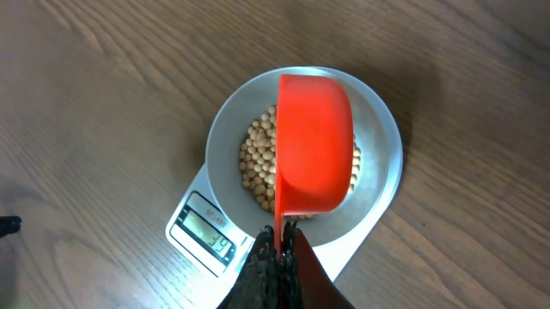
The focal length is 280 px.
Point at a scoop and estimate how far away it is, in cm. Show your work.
Pixel: (314, 146)
Opposite edges: (277, 165), (351, 167)
Size in pixels = √((351 − 277)² + (167 − 165)²) = 74 px
Real size ≈ 2.5 cm
Distance = focal length × real size ÷ size in pixels = 280 × 2.5 ÷ 74 = 9.5 cm
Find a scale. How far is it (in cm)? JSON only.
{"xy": [209, 239], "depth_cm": 26.0}
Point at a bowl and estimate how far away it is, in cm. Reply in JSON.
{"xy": [247, 104], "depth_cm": 20.4}
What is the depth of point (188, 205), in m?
0.26
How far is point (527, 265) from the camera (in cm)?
21.6
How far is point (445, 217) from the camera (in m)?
0.23
